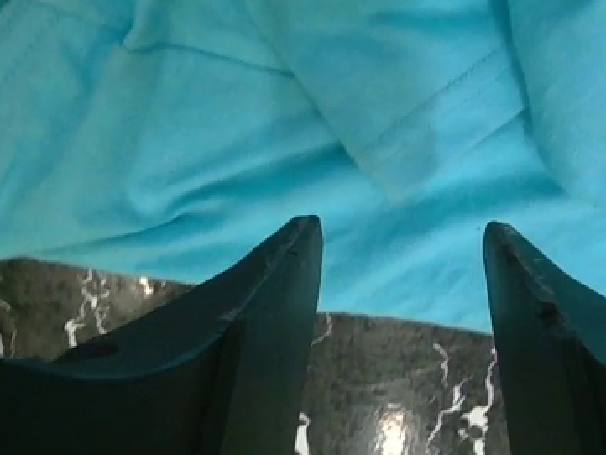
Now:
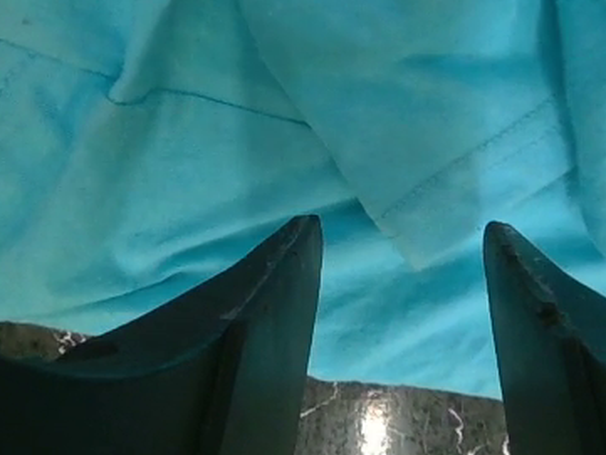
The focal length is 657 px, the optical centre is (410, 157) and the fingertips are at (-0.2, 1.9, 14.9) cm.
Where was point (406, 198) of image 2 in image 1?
[382, 138]
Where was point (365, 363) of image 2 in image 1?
[352, 293]
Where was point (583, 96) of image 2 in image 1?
[525, 38]
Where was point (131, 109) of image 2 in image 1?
[142, 58]
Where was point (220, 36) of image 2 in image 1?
out of view
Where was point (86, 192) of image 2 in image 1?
[105, 132]
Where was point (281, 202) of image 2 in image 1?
[272, 145]
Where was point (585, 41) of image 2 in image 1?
out of view
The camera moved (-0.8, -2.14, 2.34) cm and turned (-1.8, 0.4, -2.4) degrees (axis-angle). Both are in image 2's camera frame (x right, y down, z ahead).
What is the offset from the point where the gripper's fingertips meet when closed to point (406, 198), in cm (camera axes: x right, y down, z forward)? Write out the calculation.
Same point in image 1: (382, 138)
Lens distortion: small
With the camera's turn undone = (382, 138) rotated by (1.8, -0.4, 2.4) degrees = (379, 116)
Disparity in y = 116 − 198 = -82 px
Pixels from centre = 116 − 157 = -41 px
Depth = (focal length × move down − pixels from centre × move ahead) / disparity = (657 × (-2.14) − (-41) × 2.34) / (-82) = (-1405.98 − (-95.94)) / (-82) = -1310.04 / (-82) = 16.0 cm
Right of the camera = (x − centre x) × depth / focal length = (406 − 410) × 16.0 / 657 = -0.1 cm
Down from the camera = (y − centre y) × depth / focal length = (198 − 157) × 16.0 / 657 = 1.0 cm
Offset = (right, down, depth) − fingertips = (-0.1, 1.0, 16.0) − (-0.2, 1.9, 14.9) = (0.1, -0.9, 1.1) cm
Is that point where the fingertips would close? maybe
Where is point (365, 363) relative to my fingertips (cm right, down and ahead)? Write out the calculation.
Same point in image 1: (352, 293)
Lens distortion: small
With the camera's turn undone = (352, 293) rotated by (1.8, -0.4, 2.4) degrees = (343, 269)
Disparity in y = 269 − 363 = -94 px
Pixels from centre = 269 − 157 = 112 px
Depth = (focal length × move down − pixels from centre × move ahead) / disparity = (657 × (-2.14) − 112 × 2.34) / (-94) = (-1405.98 − 262.08) / (-94) = -1668.06 / (-94) = 17.7 cm
Right of the camera = (x − centre x) × depth / focal length = (365 − 410) × 17.7 / 657 = -1.2 cm
Down from the camera = (y − centre y) × depth / focal length = (363 − 157) × 17.7 / 657 = 5.5 cm
Offset = (right, down, depth) − fingertips = (-1.2, 5.5, 17.7) − (-0.2, 1.9, 14.9) = (-1.0, 3.6, 2.8) cm
Is that point where the fingertips would close? no
